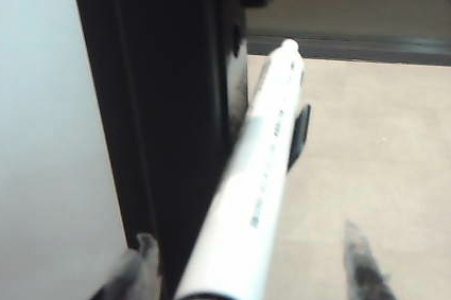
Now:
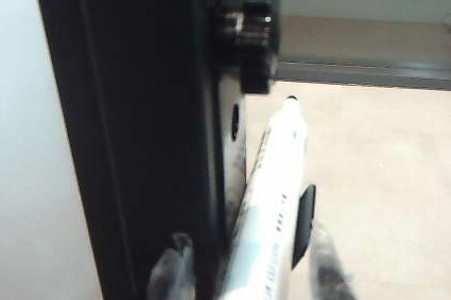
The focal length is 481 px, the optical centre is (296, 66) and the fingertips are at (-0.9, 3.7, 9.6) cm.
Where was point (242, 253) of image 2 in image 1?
[242, 148]
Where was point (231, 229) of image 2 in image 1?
[234, 136]
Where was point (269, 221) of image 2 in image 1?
[267, 127]
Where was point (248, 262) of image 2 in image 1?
[248, 155]
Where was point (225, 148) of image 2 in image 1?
[228, 65]
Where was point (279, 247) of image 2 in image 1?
[276, 148]
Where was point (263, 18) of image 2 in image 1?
out of view
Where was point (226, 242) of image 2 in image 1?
[229, 147]
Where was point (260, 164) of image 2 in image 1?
[260, 88]
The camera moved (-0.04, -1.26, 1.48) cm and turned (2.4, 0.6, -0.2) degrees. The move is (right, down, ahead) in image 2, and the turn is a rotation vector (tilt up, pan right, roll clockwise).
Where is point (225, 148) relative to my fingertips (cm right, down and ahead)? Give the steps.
Same point in image 1: (228, 65)
Lens distortion: small
Without the rotation = (228, 65) rotated by (-2.4, -0.6, 0.2) degrees = (223, 85)
Shift in y = 85 - 148 = -63 px
Pixels from centre = 85 - 66 = 19 px
Depth = (focal length × move down - pixels from centre × move ahead) / shift = (481 × (-1.26) - 19 × 1.48) / (-63) = (-606.06 - 28.12) / (-63) = -634.18 / (-63) = 10.1 cm
Right of the camera = (x - centre x) × depth / focal length = (225 - 296) × 10.1 / 481 = -1.5 cm
Down from the camera = (y - centre y) × depth / focal length = (148 - 66) × 10.1 / 481 = 1.7 cm
From the fingertips = (right, down, depth) - fingertips = (-1.5, 1.7, 10.1) - (-0.9, 3.7, 9.6) = (-0.6, -2.0, 0.5) cm
If I closed now, would that point be between the fingertips? maybe
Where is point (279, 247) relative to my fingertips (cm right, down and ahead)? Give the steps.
Same point in image 1: (276, 148)
Lens distortion: small
Without the rotation = (276, 148) rotated by (-2.4, -0.6, 0.2) degrees = (270, 169)
Shift in y = 169 - 247 = -78 px
Pixels from centre = 169 - 66 = 103 px
Depth = (focal length × move down - pixels from centre × move ahead) / shift = (481 × (-1.26) - 103 × 1.48) / (-78) = (-606.06 - 152.44) / (-78) = -758.5 / (-78) = 9.7 cm
Right of the camera = (x - centre x) × depth / focal length = (279 - 296) × 9.7 / 481 = -0.3 cm
Down from the camera = (y - centre y) × depth / focal length = (247 - 66) × 9.7 / 481 = 3.7 cm
From the fingertips = (right, down, depth) - fingertips = (-0.3, 3.7, 9.7) - (-0.9, 3.7, 9.6) = (0.6, 0.0, 0.1) cm
If I closed now, would that point be between the fingertips? yes
